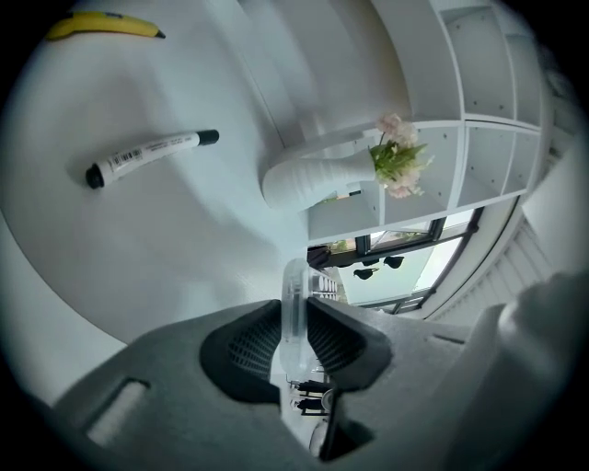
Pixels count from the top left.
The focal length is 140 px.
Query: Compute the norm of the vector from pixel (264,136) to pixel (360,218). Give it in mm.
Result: 381 millimetres
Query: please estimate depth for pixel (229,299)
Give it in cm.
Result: 13.5 centimetres
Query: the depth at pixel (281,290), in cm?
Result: 24.5 centimetres
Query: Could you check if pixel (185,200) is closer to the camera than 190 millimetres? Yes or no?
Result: Yes
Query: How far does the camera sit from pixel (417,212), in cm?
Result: 34.9 centimetres
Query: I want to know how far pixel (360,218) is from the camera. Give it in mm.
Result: 437 millimetres
